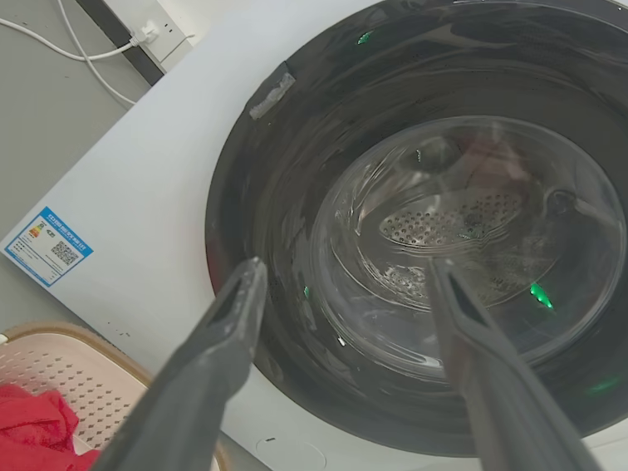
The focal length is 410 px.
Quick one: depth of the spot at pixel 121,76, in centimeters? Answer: 98.8
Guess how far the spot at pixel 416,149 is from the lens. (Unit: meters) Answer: 0.380
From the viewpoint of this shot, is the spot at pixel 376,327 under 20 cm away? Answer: no
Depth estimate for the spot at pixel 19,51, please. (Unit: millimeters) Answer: 784
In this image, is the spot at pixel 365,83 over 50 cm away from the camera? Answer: no
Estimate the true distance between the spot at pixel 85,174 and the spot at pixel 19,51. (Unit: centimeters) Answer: 53.0
